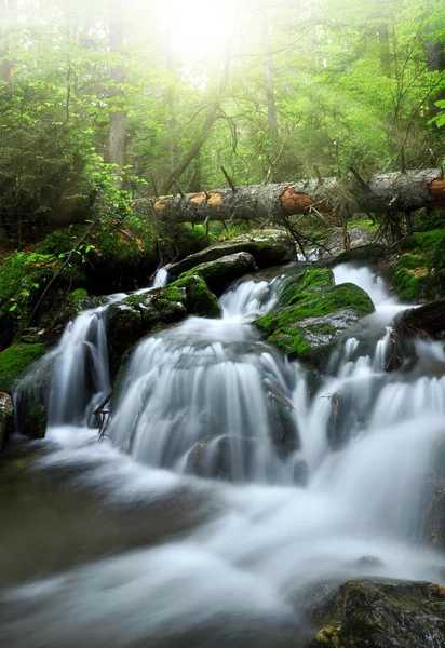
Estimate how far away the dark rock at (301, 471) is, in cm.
441.8
